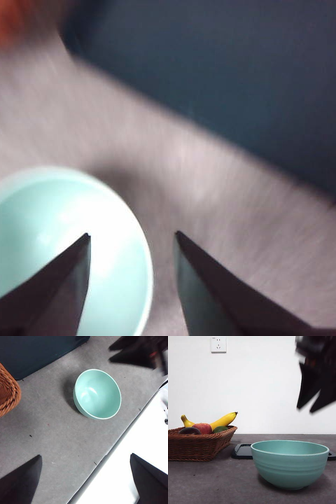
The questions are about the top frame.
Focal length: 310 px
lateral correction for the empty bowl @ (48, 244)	Left
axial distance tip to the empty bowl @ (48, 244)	9.7 cm
